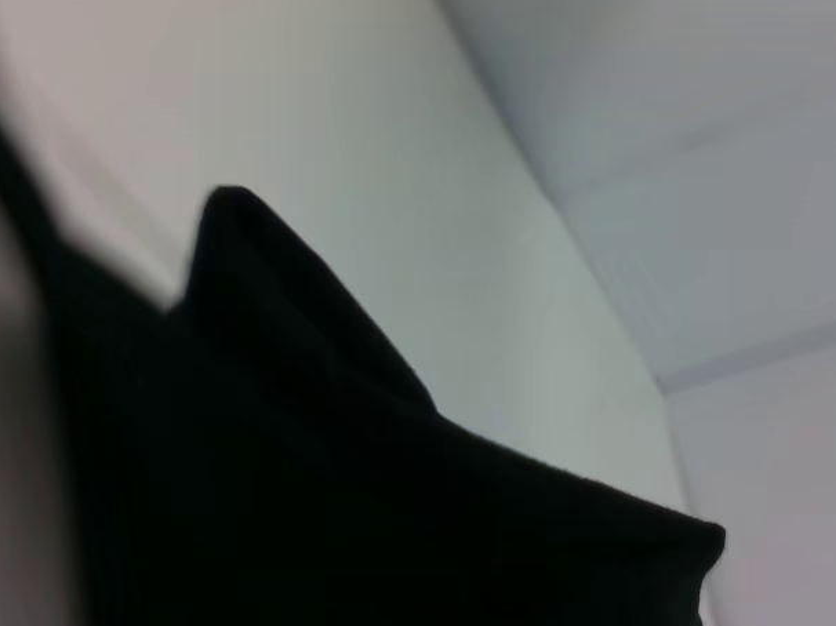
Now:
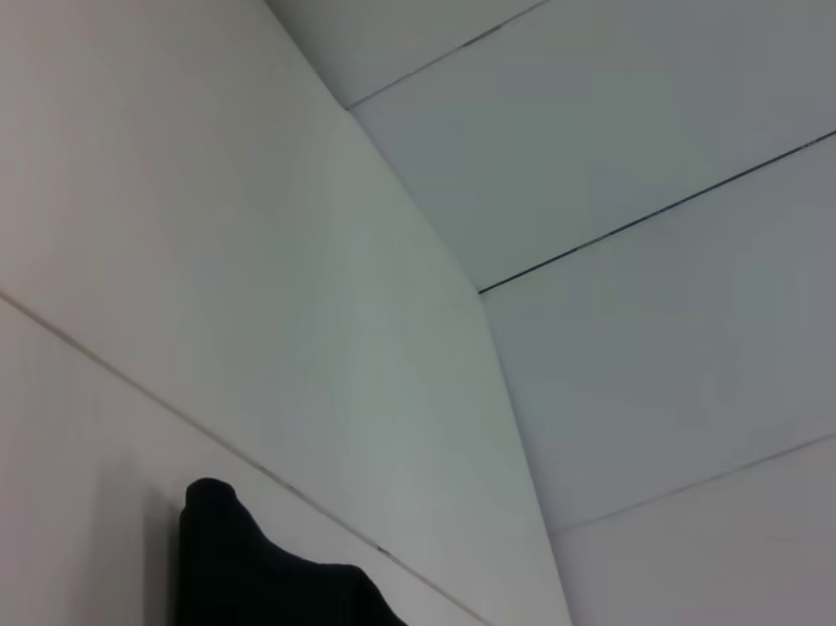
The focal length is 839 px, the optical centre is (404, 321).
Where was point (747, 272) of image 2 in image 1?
out of view
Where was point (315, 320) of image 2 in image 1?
[538, 418]
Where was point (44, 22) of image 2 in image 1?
[346, 123]
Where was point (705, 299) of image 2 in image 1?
out of view
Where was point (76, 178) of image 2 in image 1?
[363, 263]
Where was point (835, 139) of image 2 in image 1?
out of view
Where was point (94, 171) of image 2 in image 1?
[376, 258]
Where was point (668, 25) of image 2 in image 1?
out of view
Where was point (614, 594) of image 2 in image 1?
out of view
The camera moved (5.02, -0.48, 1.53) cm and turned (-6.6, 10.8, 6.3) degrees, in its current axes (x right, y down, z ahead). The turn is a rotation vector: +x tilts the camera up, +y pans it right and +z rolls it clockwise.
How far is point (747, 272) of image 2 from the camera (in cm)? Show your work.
In image 1: out of view, so can't triangulate
Estimated depth ≈ 109.8 cm
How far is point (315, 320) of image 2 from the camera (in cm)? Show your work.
In image 1: (538, 418)
Lens distortion: small
Without the rotation = (538, 418) rotated by (6.6, -10.8, -6.3) degrees = (383, 314)
Shift in x = 383 - 315 = 68 px
Pixels from centre = 383 - 404 = -21 px
Depth = (focal length × move right - pixels from centre × move ahead) / shift = (839 × 5.02 - (-21) × 1.53) / 68 = (4211.78 - (-32.13)) / 68 = 4243.91 / 68 = 62.4 cm
